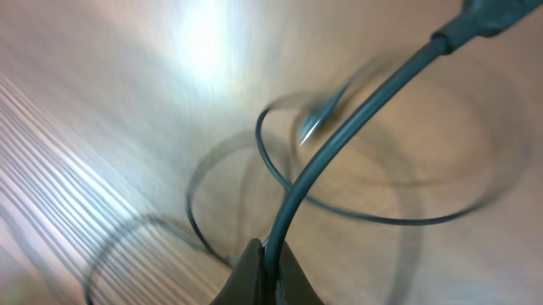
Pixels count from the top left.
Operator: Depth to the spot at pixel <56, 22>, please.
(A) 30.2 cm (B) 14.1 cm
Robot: A
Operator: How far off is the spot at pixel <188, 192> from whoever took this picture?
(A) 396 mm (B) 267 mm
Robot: B
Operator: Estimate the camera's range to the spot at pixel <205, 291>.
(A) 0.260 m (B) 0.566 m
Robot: A
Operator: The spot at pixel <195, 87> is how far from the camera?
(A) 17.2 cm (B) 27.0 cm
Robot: B
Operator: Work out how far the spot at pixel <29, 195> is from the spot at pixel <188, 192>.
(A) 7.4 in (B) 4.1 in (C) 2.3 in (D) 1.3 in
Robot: A
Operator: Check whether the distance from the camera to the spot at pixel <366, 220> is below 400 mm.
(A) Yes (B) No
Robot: A
